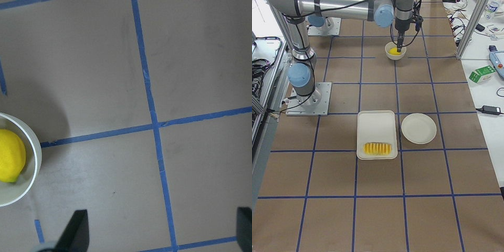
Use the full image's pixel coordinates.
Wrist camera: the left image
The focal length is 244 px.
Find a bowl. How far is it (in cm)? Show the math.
Pixel: (5, 198)
Edges: (7, 114), (7, 205)
Apparent span = 205 − 114 = 91 px
Real span ≈ 14.1 cm
Distance = focal length × real span ÷ apparent span = 244 × 14.1 ÷ 91 = 37.8 cm
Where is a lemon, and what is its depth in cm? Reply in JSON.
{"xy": [1, 155], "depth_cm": 37.7}
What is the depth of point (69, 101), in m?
0.421
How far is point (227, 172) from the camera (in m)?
0.442
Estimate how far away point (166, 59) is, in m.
0.409
